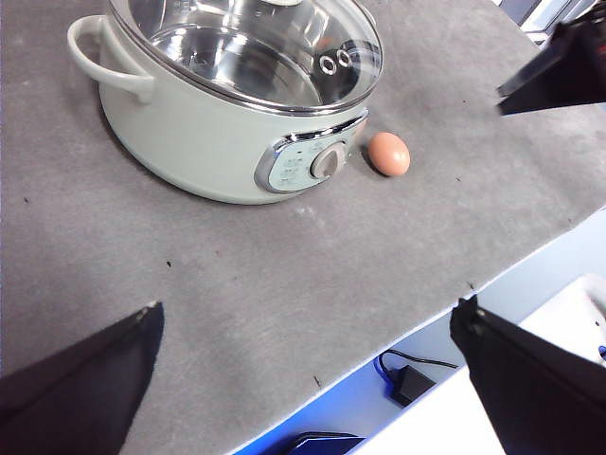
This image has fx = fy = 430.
The egg vs the pot, which is nearer the lens?
1. the pot 2. the egg

1. the pot

What gripper opening do I need for the egg?
1. 21 mm 2. 58 mm 3. 35 mm

2. 58 mm

